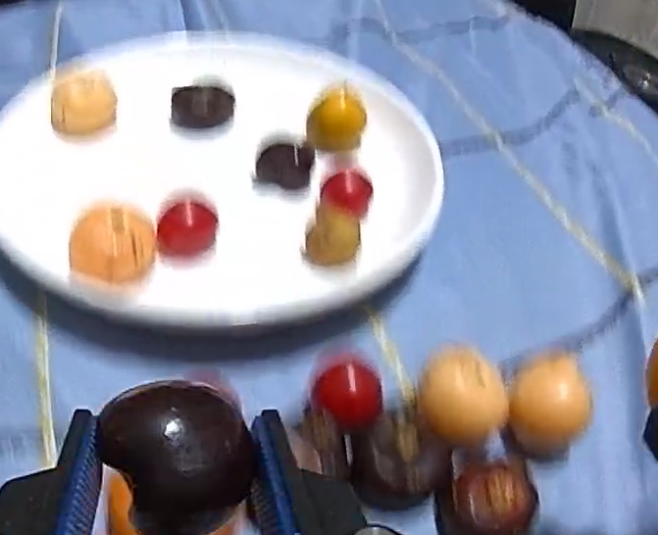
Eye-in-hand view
### If you stretched a string from the spot at (200,31) straight to the spot at (7,409), how long would it be? A rough figure will do.
approx. 364 millimeters

### If you stretched a string from the spot at (370,447) straight to the spot at (591,187), how long would it be? A rough figure will do.
approx. 252 millimeters

### If you stretched a string from the spot at (532,309) straight to the spot at (68,312), how long would it be? A rough figure will do.
approx. 240 millimeters

### I need to know if the spot at (370,447) is closer than 400 millimeters to the camera.
yes

### distance camera the spot at (285,398)
A rough figure will do.
approx. 255 millimeters

### Along the viewing direction, how far away is the spot at (200,31)? A rough figure will do.
approx. 476 millimeters

